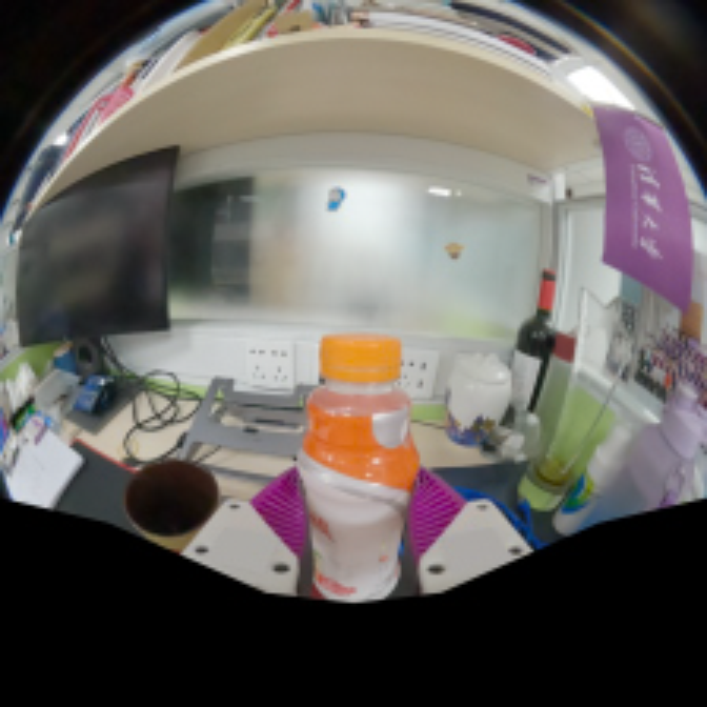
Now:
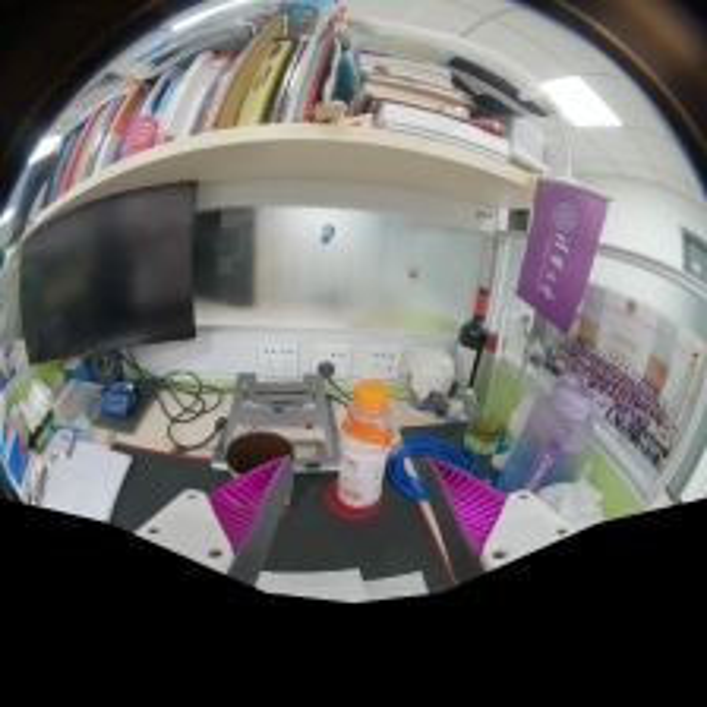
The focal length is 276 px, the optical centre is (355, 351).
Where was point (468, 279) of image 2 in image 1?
[525, 265]
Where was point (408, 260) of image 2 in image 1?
[447, 235]
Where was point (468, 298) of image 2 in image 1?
[527, 289]
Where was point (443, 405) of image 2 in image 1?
[493, 438]
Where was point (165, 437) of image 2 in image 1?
[121, 443]
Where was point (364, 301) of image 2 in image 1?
[387, 289]
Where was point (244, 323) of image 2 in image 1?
[232, 316]
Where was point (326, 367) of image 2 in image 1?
hidden
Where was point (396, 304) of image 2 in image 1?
[431, 295]
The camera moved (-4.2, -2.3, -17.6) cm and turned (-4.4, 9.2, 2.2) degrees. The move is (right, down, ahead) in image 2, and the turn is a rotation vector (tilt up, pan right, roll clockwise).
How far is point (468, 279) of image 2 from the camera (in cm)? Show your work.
Match in image 1: (525, 265)
Lens distortion: too large to triangulate
Depth ≈ 61.5 cm
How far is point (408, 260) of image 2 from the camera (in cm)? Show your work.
Match in image 1: (447, 235)
Lens distortion: too large to triangulate
Depth ≈ 57.7 cm
